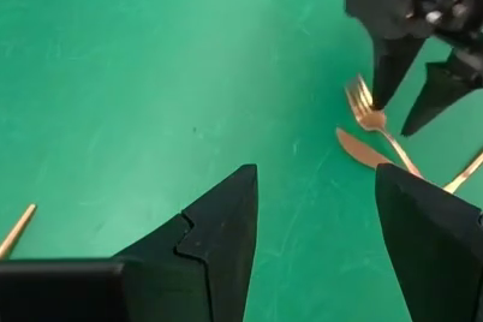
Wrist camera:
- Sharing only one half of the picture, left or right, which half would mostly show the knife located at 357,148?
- Right
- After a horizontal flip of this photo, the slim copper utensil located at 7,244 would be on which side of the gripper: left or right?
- Right
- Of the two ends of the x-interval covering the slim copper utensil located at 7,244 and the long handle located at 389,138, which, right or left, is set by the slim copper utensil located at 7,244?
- Left
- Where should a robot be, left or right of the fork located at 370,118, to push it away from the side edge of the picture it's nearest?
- Right
